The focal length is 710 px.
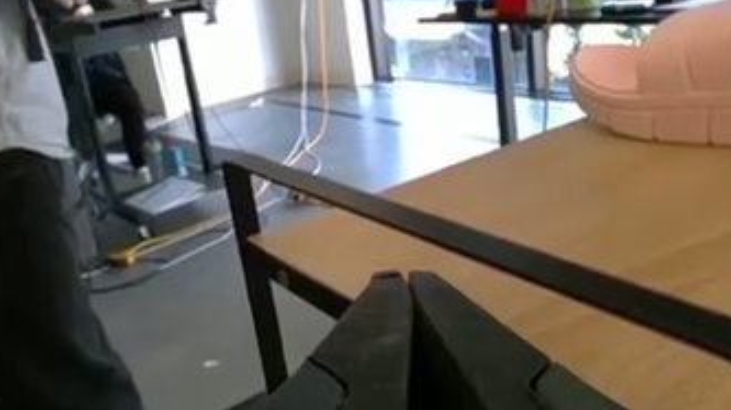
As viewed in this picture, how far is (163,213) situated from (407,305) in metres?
2.852

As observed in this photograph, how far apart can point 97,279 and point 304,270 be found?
8.101ft

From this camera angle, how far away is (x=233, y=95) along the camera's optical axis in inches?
173.40

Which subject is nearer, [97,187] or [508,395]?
[508,395]

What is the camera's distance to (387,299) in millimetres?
94

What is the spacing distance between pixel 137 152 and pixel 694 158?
3.190 m

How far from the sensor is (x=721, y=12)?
29.2 centimetres

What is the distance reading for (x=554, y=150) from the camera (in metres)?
0.321

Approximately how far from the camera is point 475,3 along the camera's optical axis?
2.572 meters

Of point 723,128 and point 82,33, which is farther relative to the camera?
point 82,33

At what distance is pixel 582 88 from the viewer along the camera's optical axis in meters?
0.335

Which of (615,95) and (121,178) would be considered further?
(121,178)

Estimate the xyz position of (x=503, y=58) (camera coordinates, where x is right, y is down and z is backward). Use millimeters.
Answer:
(548, -587, -2831)

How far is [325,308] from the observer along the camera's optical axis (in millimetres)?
230

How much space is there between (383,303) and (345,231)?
0.575ft

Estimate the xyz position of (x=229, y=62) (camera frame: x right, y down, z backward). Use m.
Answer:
(-0.845, -0.884, -4.344)

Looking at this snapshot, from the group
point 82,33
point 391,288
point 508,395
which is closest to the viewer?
point 508,395

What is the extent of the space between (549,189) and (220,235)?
101.00 inches

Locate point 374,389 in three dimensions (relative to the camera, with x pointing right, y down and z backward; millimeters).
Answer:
(1, 18, -68)

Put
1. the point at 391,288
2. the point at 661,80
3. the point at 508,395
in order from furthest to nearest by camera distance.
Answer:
1. the point at 661,80
2. the point at 391,288
3. the point at 508,395

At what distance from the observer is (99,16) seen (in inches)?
106.97

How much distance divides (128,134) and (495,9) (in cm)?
184.9

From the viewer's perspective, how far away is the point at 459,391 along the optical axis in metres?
0.073
